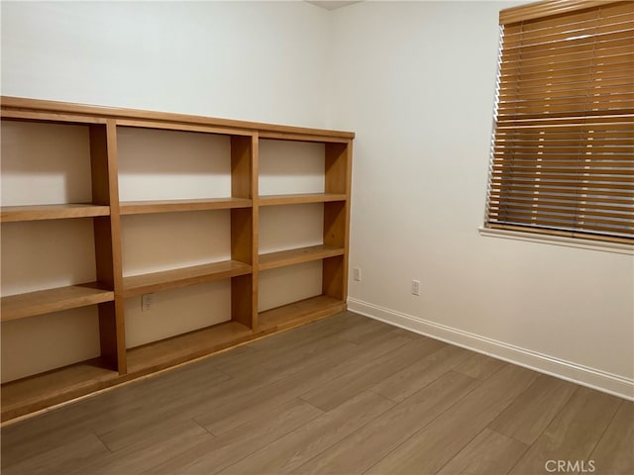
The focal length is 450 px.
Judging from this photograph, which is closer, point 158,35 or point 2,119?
point 2,119

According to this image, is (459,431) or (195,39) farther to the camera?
(195,39)

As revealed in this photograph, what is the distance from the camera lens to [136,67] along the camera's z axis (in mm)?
2615

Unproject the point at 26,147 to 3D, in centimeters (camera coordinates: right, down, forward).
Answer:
(-146, -45, 226)

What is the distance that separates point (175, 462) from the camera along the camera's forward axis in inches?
73.5

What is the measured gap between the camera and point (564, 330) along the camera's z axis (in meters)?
2.69

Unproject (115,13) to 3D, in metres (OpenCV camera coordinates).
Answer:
(-1.12, -1.24, 2.48)

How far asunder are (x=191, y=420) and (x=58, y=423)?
0.61 m

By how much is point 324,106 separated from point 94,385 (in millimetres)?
2683

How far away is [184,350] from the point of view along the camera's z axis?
9.15 feet

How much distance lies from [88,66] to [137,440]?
193 cm

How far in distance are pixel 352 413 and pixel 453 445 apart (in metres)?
0.51

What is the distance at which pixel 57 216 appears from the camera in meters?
2.12

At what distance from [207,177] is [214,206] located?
1.18 ft

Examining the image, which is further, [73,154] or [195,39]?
[195,39]

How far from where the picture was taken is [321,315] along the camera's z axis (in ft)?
11.8

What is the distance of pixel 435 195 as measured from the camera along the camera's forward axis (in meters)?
3.21

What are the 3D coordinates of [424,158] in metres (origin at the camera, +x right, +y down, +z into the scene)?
(0.78, -0.57, 3.24)

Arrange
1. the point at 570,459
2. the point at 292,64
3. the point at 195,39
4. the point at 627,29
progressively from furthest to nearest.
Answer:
the point at 292,64 → the point at 195,39 → the point at 627,29 → the point at 570,459

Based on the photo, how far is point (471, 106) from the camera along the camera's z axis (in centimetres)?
296

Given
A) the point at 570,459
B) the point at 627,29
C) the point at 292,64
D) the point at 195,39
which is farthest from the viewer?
the point at 292,64

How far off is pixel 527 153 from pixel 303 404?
1.98m

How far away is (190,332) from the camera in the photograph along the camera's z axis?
3.08 metres
